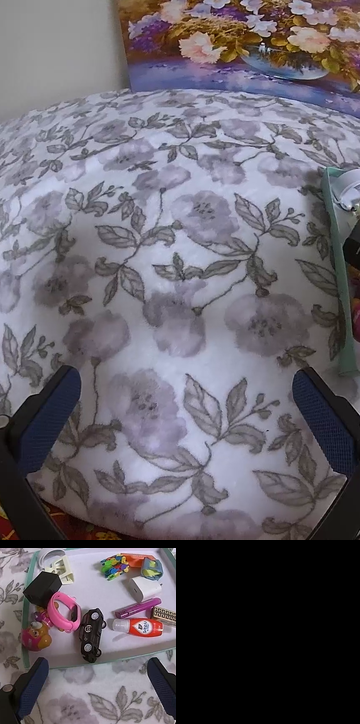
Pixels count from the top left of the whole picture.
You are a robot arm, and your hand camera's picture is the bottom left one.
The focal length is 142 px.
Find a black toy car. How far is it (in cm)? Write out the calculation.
Position in the image: (91, 630)
Opposite edges: (87, 661), (95, 608)
Size in pixels = √((95 - 87)² + (661 - 608)²) = 54 px
Real size ≈ 7.2 cm
Distance from the camera = focal length · real size / size in pixels = 142 · 7.2 / 54 = 18.9 cm
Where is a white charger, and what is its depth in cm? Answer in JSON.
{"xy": [142, 588], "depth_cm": 21.4}
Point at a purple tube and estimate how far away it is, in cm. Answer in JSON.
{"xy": [138, 607], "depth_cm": 21.5}
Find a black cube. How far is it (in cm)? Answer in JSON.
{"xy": [42, 588], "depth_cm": 19.4}
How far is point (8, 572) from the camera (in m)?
0.27
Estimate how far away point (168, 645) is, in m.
0.21
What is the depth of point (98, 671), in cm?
19.5
